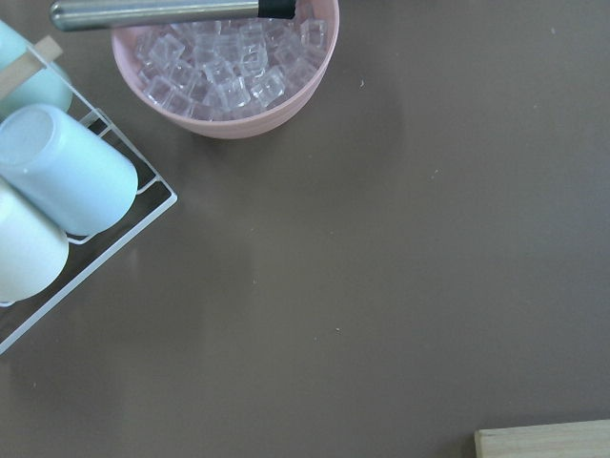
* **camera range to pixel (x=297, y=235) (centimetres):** 43.7
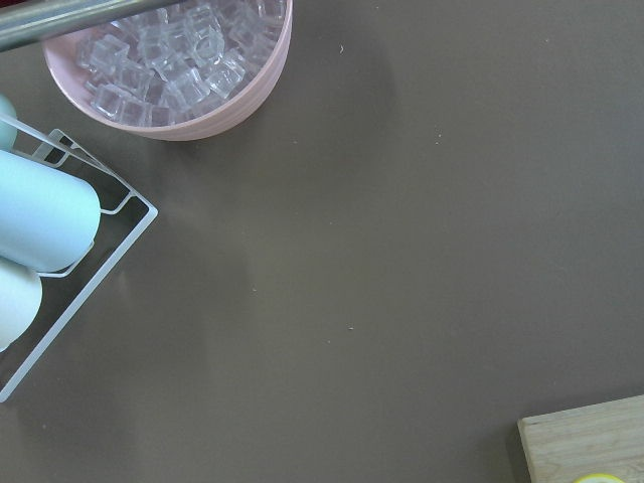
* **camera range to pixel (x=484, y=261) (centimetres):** 38.9
